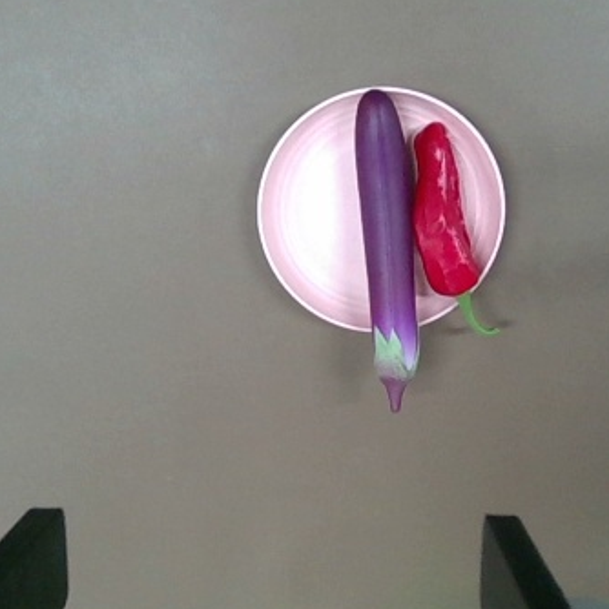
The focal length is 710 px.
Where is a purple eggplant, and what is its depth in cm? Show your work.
Position in the image: (380, 146)
Endpoints: (377, 89), (402, 393)
Apparent size = √((402 − 377)² + (393 − 89)²) = 305 px
True size ≈ 23.4 cm
Distance = focal length × true size ÷ apparent size = 710 × 23.4 ÷ 305 = 54.5 cm
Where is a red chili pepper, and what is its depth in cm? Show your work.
Position in the image: (442, 232)
Endpoints: (419, 135), (465, 317)
Apparent size = √((465 − 419)² + (317 − 135)²) = 188 px
True size ≈ 15.5 cm
Distance = focal length × true size ÷ apparent size = 710 × 15.5 ÷ 188 = 58.5 cm
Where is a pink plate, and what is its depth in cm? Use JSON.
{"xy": [307, 199], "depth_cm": 58.7}
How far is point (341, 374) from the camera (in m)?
0.629
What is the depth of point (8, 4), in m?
0.564
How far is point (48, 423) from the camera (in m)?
0.653
